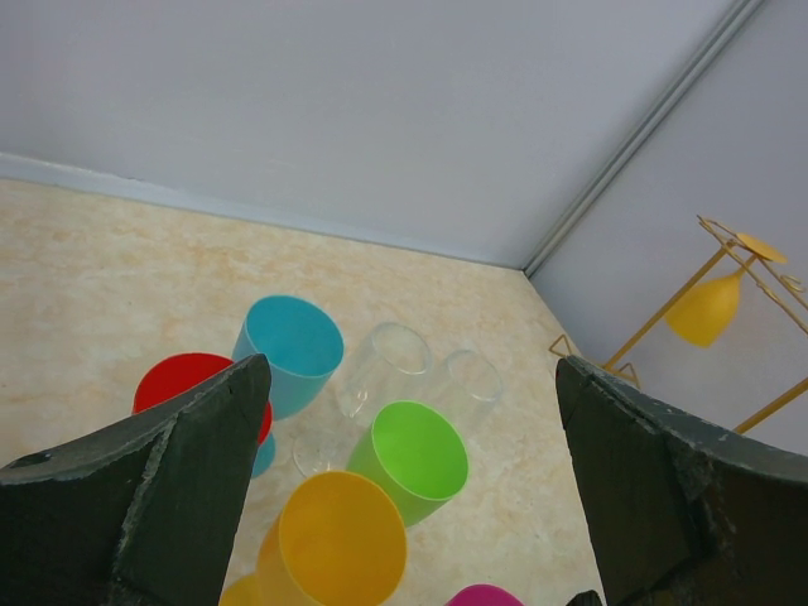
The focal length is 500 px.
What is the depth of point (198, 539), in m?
0.101
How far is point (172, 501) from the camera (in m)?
0.091
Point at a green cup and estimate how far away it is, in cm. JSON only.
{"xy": [410, 451], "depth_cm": 41.7}
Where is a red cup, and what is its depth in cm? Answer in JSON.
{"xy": [174, 375], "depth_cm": 32.3}
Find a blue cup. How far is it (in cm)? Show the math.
Pixel: (284, 327)
Edge pixels: (256, 302), (318, 391)
Size in pixels = √((318 − 256)² + (391 − 302)²) = 108 px
Real size ≈ 8.8 cm
Distance from the camera = focal length × real size / size in pixels = 500 × 8.8 / 108 = 40.7 cm
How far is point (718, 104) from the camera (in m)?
0.853
